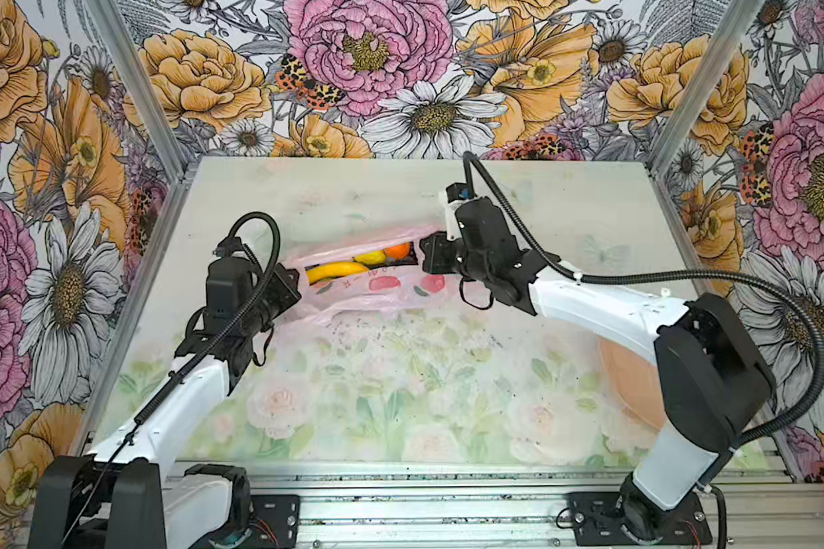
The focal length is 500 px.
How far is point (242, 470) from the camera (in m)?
0.689
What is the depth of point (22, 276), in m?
0.761
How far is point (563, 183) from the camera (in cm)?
122.4
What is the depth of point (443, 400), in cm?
87.5
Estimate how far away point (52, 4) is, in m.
0.835
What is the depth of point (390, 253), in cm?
99.7
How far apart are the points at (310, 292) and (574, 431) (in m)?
0.508
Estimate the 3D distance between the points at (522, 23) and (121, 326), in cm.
100.9
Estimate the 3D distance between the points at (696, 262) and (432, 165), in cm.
63.9
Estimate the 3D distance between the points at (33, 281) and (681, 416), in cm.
90.1
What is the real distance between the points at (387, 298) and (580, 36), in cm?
65.8
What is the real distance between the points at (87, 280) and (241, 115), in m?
0.474
